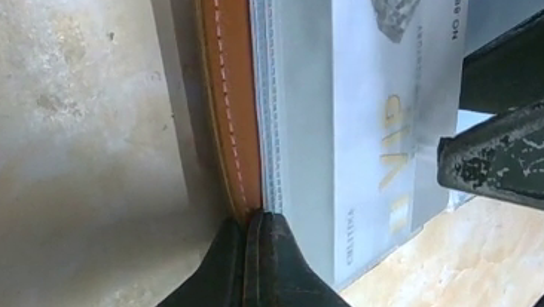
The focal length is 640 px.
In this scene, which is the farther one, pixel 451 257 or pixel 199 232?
pixel 451 257

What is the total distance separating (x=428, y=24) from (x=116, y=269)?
99mm

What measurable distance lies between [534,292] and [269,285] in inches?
10.26

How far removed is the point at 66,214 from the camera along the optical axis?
0.400 feet

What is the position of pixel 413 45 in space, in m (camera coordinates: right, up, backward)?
(0.036, 0.028, -0.166)

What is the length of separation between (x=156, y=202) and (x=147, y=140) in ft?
0.048

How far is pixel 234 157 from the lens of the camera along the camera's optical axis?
0.448 feet

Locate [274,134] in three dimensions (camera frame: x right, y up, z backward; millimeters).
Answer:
(0, 4, -141)

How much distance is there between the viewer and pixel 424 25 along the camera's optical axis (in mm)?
166

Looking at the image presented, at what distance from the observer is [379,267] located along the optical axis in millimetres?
209

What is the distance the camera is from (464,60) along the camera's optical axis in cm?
18.5

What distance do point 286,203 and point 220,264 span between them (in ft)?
0.137

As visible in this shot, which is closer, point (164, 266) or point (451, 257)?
point (164, 266)

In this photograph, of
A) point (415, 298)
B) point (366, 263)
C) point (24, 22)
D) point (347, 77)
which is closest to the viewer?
point (24, 22)

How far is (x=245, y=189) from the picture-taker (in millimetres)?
140

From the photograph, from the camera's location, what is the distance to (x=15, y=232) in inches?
4.55

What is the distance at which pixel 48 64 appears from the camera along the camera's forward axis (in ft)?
0.364

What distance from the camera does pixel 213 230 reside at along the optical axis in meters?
0.150

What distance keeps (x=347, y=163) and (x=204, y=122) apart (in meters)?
0.042

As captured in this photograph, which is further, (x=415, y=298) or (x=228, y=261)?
(x=415, y=298)

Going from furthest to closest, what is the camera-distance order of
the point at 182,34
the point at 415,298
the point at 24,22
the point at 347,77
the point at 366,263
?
the point at 415,298, the point at 366,263, the point at 347,77, the point at 182,34, the point at 24,22

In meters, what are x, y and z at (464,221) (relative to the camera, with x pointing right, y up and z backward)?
(0.072, -0.026, -0.243)

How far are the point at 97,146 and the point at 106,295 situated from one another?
3.4cm
